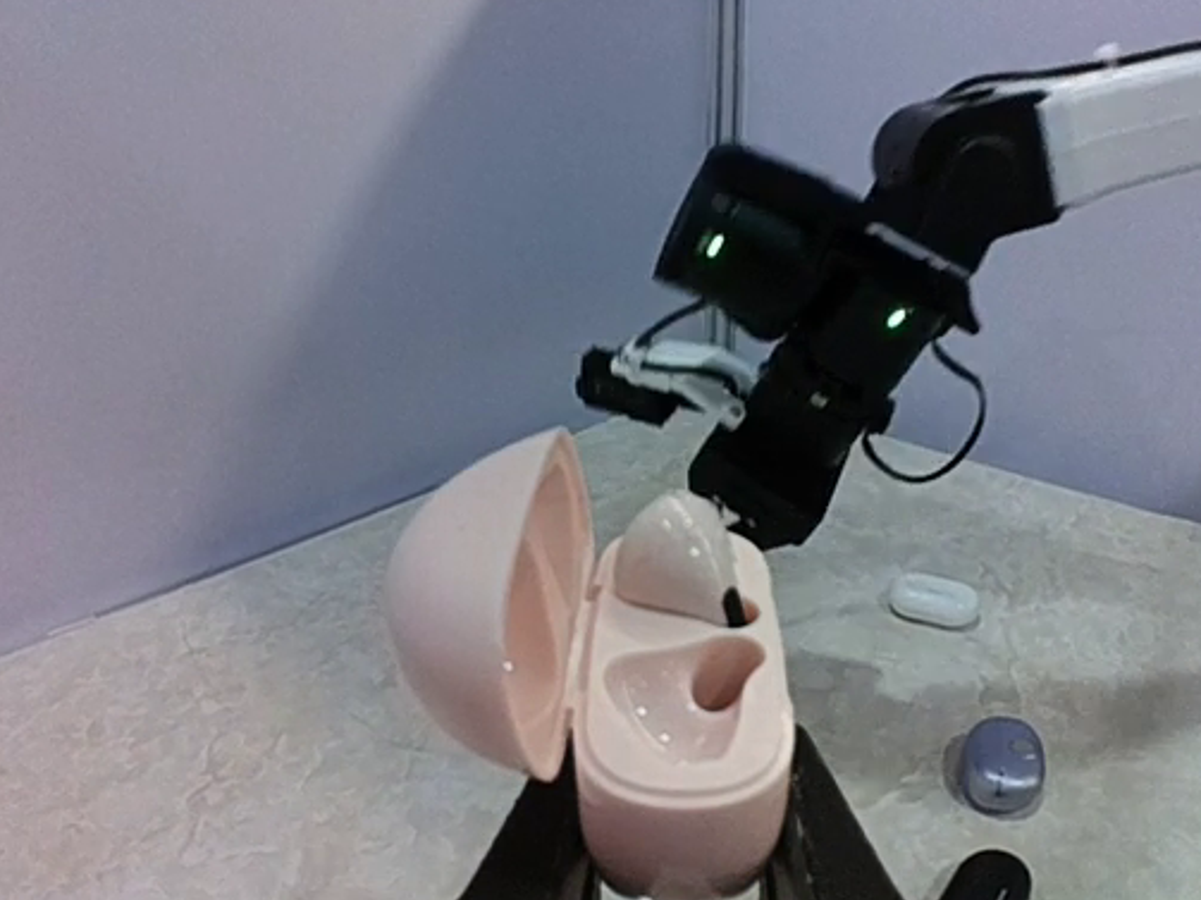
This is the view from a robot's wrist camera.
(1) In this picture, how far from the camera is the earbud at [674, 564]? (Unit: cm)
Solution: 8.6 centimetres
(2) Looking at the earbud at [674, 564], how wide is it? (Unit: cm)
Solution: 1.3 centimetres
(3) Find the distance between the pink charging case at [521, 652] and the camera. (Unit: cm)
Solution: 6.8 centimetres
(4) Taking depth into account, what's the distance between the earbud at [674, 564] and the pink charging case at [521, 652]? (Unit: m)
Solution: 0.023 metres
